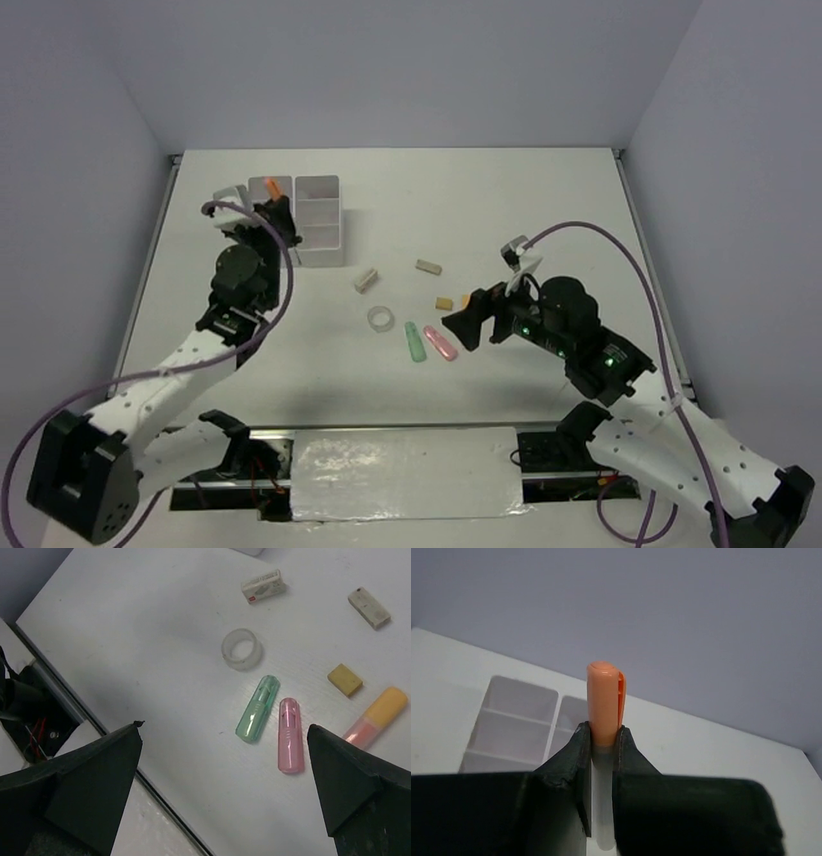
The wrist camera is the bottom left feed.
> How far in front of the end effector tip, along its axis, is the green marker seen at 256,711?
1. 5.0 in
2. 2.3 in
1
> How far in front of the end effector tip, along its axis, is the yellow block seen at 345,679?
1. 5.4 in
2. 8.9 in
1
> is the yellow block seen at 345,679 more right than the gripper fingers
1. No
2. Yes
2
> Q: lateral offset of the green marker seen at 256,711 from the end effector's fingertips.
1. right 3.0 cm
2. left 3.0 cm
1
